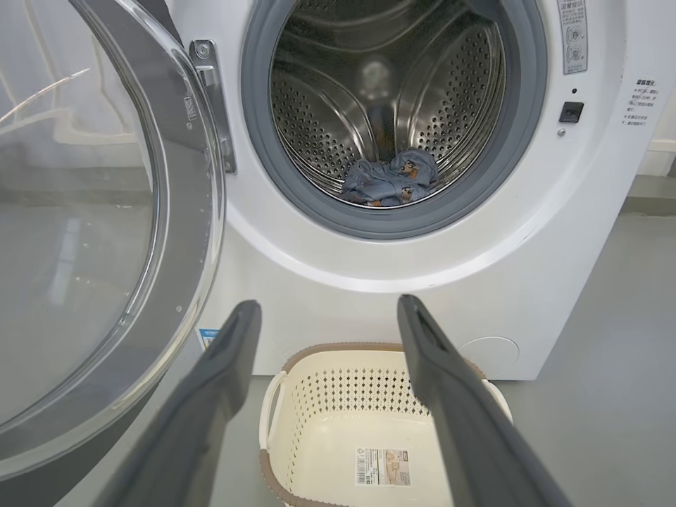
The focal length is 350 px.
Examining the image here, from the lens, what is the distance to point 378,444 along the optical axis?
51.2 centimetres

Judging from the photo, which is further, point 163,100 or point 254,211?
point 254,211

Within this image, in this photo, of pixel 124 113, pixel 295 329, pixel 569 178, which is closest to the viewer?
pixel 124 113

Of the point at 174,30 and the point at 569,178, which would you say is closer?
the point at 174,30

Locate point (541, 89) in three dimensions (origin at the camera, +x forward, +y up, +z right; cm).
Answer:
(34.9, 17.2, 21.3)

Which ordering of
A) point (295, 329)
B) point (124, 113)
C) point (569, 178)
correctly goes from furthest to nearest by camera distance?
point (295, 329) > point (569, 178) > point (124, 113)

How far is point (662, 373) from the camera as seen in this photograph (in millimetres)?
614

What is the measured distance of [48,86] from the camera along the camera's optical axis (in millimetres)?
195

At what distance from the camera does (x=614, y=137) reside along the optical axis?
14.07 inches

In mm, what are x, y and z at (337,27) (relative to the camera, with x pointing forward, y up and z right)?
(591, 399, -1)

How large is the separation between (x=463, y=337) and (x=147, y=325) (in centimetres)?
43.6

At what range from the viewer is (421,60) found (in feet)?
2.05

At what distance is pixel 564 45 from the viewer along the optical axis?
327 millimetres

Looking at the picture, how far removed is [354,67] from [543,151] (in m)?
0.41

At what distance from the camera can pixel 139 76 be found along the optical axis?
0.25 metres

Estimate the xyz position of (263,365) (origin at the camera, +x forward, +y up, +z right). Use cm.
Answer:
(58.0, -18.8, -12.6)

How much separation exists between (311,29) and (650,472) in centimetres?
86.1

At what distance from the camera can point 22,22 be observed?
171mm

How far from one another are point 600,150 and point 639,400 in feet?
1.55

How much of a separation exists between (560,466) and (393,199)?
46.5 cm

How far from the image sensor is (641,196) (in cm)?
111.7

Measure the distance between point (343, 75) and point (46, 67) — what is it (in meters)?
0.55
